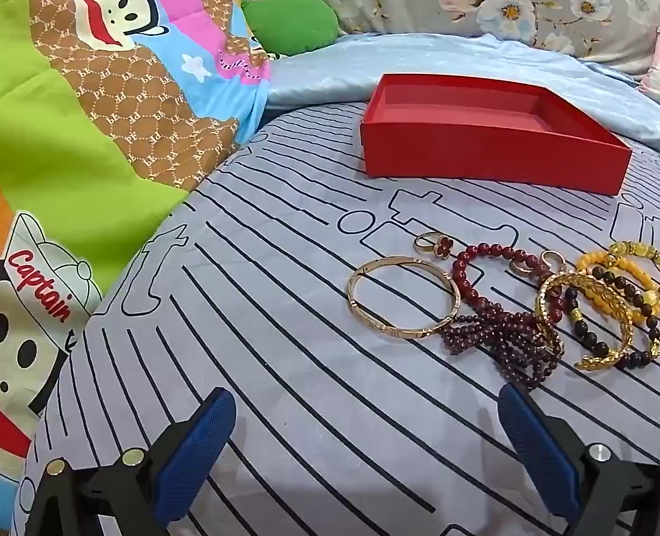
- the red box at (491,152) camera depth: 9 inches
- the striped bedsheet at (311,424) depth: 5 inches
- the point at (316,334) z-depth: 6 inches
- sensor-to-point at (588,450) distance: 2 inches
